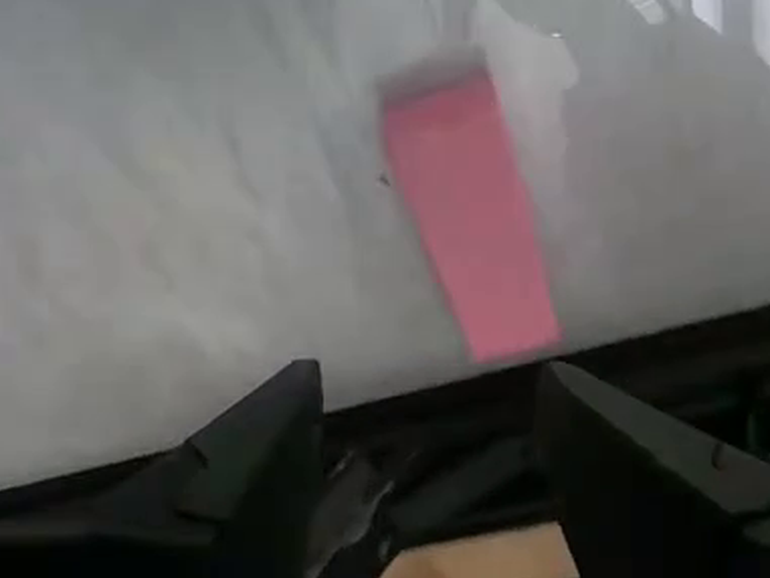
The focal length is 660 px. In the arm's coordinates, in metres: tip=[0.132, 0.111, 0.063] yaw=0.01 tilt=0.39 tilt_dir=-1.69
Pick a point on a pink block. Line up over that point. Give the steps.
Pink block: at (449, 154)
Spot straight below the gripper: (428, 153)
Offset right in the image ~ 0.005 m
Offset up in the image ~ 0.000 m
Image right, in the arm's axes = (cos(yaw), sin(yaw)) = (cos(0.01), sin(0.01)) = (1.000, 0.010)
Image up, in the arm's axes = (-sin(yaw), cos(yaw)) = (-0.010, 1.000)
Move = offset right * image right + offset up * image up = 0.005 * (1.000, 0.010) + 0.000 * (-0.010, 1.000) = (0.005, 0.000) m
Target = tip + move = (0.132, 0.111) + (0.005, 0.000) = (0.137, 0.111) m
Distance to move = sqrt(0.005**2 + 0.000**2) = 0.005 m
Lined up before the move (within 0.02 m)? 0.005 < 0.02, so yes
